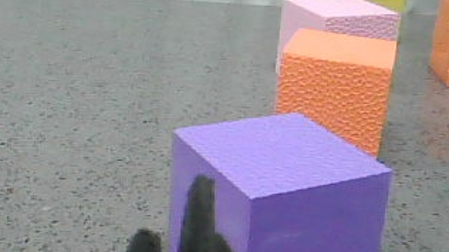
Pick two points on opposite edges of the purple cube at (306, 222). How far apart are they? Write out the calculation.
True size ≈ 8.2 cm
Opposite edges: (171, 203), (381, 233)
Apparent size = √((381 - 171)² + (233 - 203)²) = 212 px
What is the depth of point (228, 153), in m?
0.25
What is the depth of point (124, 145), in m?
0.40
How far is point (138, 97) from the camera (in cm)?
47.5
